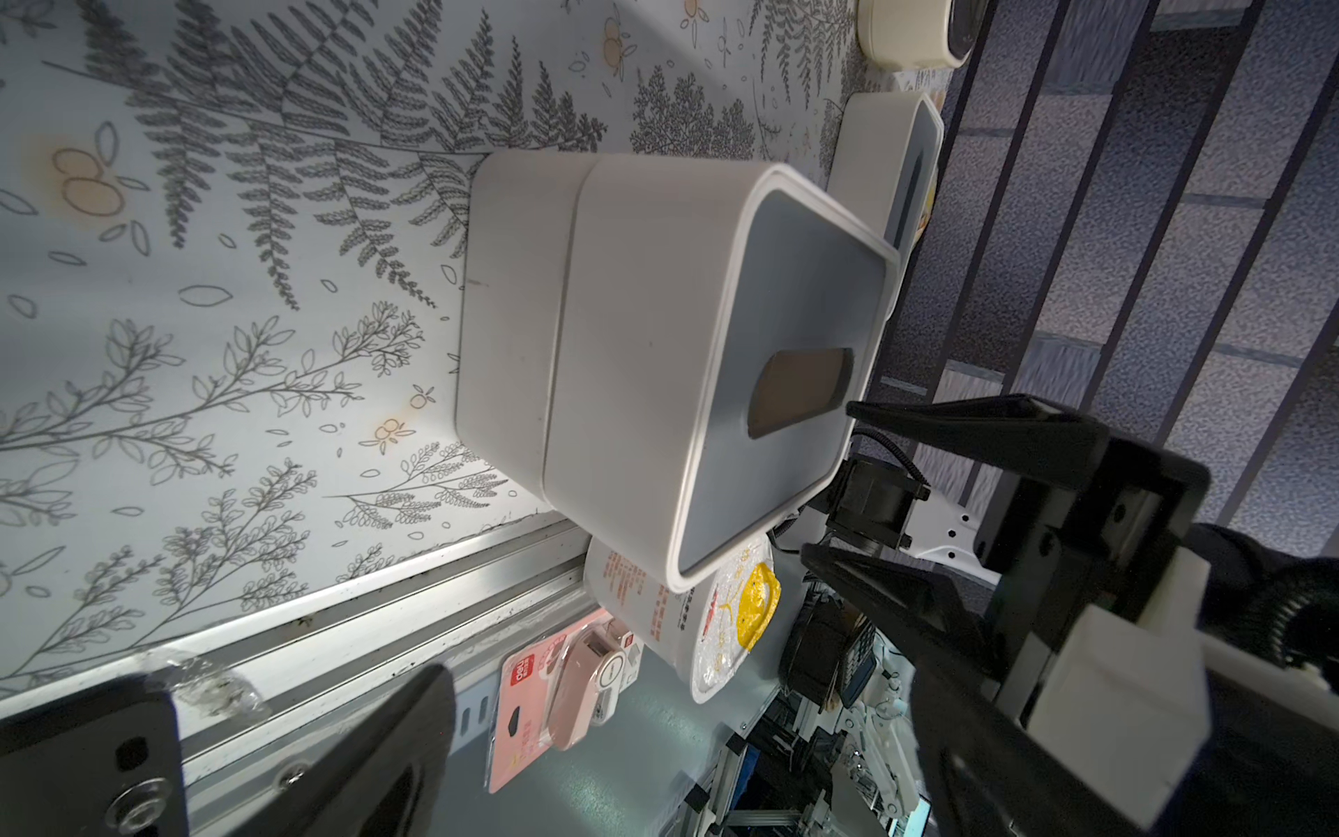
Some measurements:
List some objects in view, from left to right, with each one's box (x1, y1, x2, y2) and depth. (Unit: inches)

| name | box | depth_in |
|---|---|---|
| clear plastic wrapper | [154, 657, 273, 723] | 6.2 |
| white tissue box | [457, 151, 900, 592] | 5.0 |
| pink packaged gadget | [488, 609, 644, 793] | 12.2 |
| white paper cup | [584, 535, 780, 703] | 9.7 |

